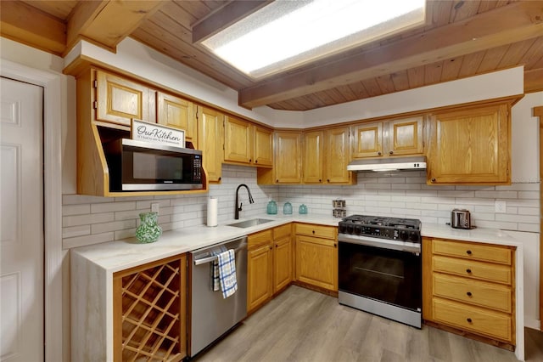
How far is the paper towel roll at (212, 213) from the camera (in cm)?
252.9
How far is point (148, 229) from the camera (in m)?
1.837
